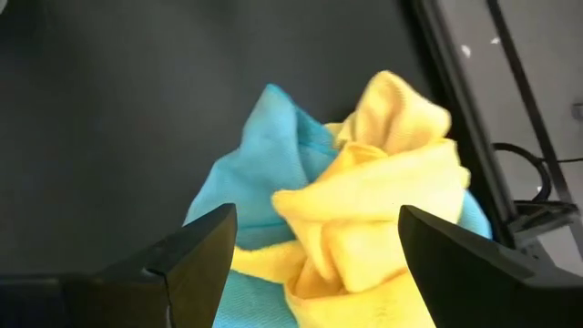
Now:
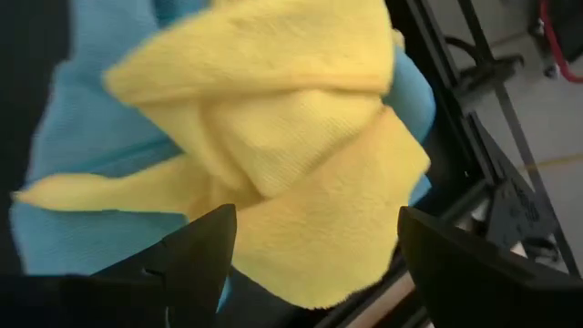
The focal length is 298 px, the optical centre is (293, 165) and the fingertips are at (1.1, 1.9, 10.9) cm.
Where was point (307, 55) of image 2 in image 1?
[401, 202]
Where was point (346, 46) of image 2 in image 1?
[428, 198]
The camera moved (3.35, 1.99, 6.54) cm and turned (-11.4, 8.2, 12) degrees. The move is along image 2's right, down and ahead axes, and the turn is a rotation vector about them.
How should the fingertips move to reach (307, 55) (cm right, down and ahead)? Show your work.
Same point in image 1: (401, 202)
Lens distortion: small
Corrected for the turn = (401, 202) rotated by (11.4, -8.2, -12) degrees = (354, 124)
Parallax in y = 124 - 55 = 69 px
Pixels from centre = 124 - 165 = -41 px
Depth = (focal length * move down - pixels from centre * move ahead) / parallax = (298 * 1.99 - (-41) * 6.54) / 69 = (593.02 - (-268.14)) / 69 = 861.16 / 69 = 12.5 cm
Right of the camera = (x - centre x) * depth / focal length = (307 - 293) * 12.5 / 298 = 0.6 cm
Down from the camera = (y - centre y) * depth / focal length = (55 - 165) * 12.5 / 298 = -4.6 cm
From the fingertips = (right, down, depth) - fingertips = (0.6, -4.6, 12.5) - (1.1, 1.9, 10.9) = (-0.5, -6.5, 1.6) cm
Between the fingers? no
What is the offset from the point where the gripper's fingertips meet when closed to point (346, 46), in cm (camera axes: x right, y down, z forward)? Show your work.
Same point in image 1: (428, 198)
Lens distortion: small
Corrected for the turn = (428, 198) rotated by (11.4, -8.2, -12) degrees = (378, 115)
Parallax in y = 115 - 46 = 69 px
Pixels from centre = 115 - 165 = -50 px
Depth = (focal length * move down - pixels from centre * move ahead) / parallax = (298 * 1.99 - (-50) * 6.54) / 69 = (593.02 - (-327)) / 69 = 920.02 / 69 = 13.3 cm
Right of the camera = (x - centre x) * depth / focal length = (346 - 293) * 13.3 / 298 = 2.4 cm
Down from the camera = (y - centre y) * depth / focal length = (46 - 165) * 13.3 / 298 = -5.3 cm
From the fingertips = (right, down, depth) - fingertips = (2.4, -5.3, 13.3) - (1.1, 1.9, 10.9) = (1.3, -7.2, 2.4) cm
Between the fingers? no
